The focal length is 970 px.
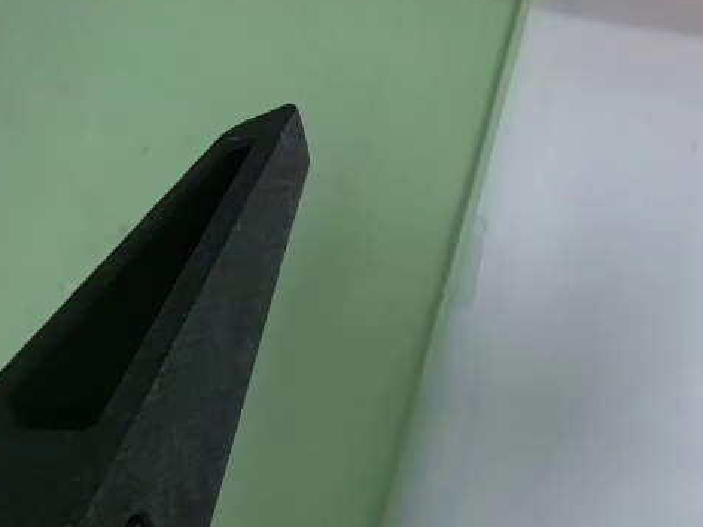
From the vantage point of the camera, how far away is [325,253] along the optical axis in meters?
0.316

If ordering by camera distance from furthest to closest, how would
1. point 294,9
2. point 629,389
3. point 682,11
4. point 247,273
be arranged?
1. point 294,9
2. point 682,11
3. point 629,389
4. point 247,273

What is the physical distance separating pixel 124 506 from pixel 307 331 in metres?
0.228

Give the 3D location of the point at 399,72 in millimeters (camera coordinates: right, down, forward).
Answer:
(17, -66, 336)

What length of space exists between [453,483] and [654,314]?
79 millimetres

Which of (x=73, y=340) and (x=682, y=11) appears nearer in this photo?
(x=73, y=340)

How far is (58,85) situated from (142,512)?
29.5 centimetres

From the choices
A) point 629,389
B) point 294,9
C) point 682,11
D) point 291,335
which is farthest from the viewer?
point 294,9

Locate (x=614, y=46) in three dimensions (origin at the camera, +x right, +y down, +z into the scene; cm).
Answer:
(9.2, -7.7, 32.8)

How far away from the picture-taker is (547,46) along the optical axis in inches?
13.11

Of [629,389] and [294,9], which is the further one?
[294,9]

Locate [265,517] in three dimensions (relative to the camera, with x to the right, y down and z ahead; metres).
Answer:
(-0.021, 0.070, 0.290)

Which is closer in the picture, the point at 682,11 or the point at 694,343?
the point at 694,343

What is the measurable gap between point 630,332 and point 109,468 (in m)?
0.238

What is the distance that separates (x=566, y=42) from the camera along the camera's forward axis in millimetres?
333

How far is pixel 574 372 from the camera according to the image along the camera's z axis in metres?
0.289

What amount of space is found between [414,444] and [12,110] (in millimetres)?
178

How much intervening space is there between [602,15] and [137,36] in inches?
6.44

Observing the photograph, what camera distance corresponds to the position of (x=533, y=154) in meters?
0.318

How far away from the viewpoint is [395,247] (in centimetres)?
31.3

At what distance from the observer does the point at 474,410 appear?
0.955 feet

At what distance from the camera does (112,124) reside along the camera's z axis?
13.62 inches

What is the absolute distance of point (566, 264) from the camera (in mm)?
303
